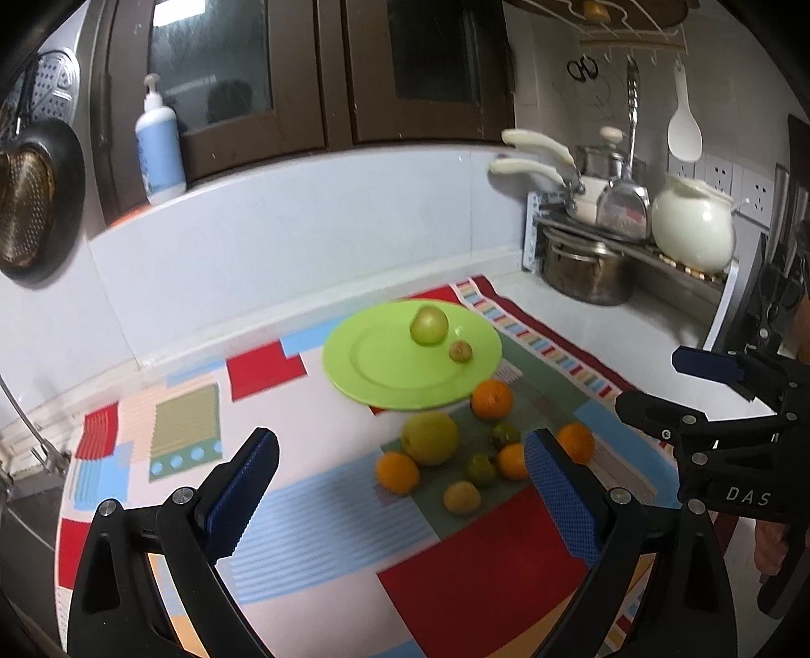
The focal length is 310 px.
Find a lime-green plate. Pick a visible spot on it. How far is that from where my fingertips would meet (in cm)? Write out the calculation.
Where the fingertips would meet: pixel (400, 424), depth: about 13.1 cm
Lime-green plate: pixel (372, 359), depth: about 38.8 cm
Ahead = object depth - fingertip depth = 38.8 - 13.1 = 25.7 cm
Right of the fingertips: about -3.6 cm
Down from the fingertips: about -1.4 cm
Total distance = sqrt(ahead^2 + right^2 + down^2) = sqrt(25.7^2 + (-3.6)^2 + (-1.4)^2) = 26.0 cm
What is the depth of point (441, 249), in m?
0.510
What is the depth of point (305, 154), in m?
0.386
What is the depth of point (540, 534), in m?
0.193
